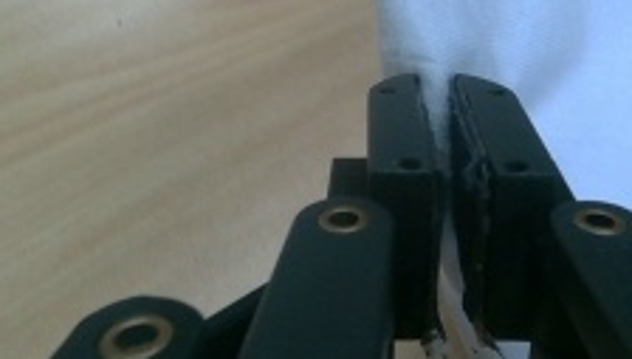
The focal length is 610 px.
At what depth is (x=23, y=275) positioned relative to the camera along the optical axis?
0.174m

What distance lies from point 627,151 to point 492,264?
0.195ft

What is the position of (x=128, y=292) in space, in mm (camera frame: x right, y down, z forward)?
(-48, 29, 170)

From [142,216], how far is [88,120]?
0.128ft

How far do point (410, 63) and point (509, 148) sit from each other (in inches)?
1.36

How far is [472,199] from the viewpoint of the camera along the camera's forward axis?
90 millimetres

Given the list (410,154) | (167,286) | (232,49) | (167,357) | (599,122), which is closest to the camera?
(167,357)

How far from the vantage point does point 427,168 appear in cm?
8.2

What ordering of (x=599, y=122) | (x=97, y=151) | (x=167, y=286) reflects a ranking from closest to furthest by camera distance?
(x=599, y=122) → (x=167, y=286) → (x=97, y=151)

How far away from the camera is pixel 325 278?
0.222ft

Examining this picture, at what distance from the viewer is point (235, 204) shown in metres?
0.183

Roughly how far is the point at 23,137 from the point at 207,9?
73 mm

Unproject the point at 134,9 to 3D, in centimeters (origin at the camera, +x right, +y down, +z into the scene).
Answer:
(-6.3, -6.0, 22.1)

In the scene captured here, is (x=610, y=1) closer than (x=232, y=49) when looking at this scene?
Yes

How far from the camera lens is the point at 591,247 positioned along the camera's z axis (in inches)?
2.67

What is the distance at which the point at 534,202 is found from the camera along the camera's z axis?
0.080 meters

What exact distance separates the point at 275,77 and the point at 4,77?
8.5 centimetres

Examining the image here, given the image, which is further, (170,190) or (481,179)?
(170,190)

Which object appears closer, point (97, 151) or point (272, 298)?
point (272, 298)

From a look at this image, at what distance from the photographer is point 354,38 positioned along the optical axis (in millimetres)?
215

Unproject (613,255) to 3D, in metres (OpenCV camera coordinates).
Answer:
(0.034, 0.009, 0.066)

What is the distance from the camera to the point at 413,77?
111 millimetres

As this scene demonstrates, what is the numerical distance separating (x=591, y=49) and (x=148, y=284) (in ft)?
0.418
